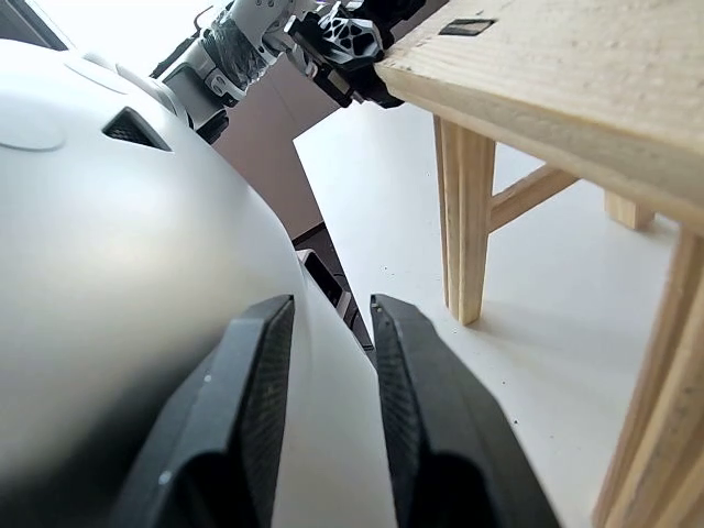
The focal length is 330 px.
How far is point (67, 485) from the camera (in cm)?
6.7
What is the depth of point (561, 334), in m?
0.270
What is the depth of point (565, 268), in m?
0.303
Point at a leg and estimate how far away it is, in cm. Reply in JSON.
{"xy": [622, 209], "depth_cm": 30.1}
